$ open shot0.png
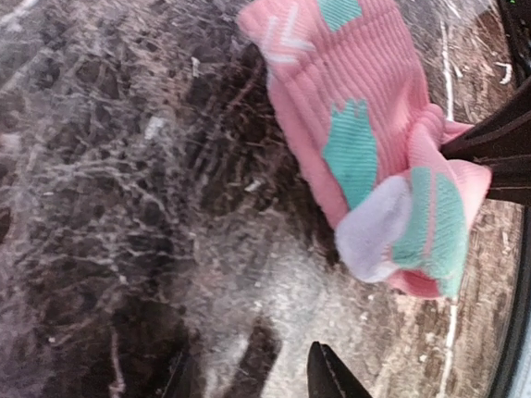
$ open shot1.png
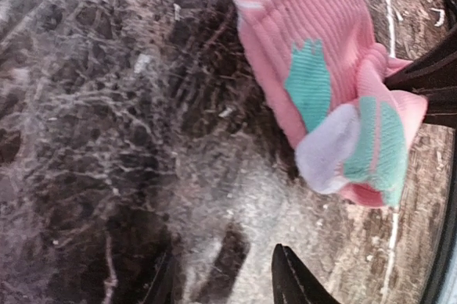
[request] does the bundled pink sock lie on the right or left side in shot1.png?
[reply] right
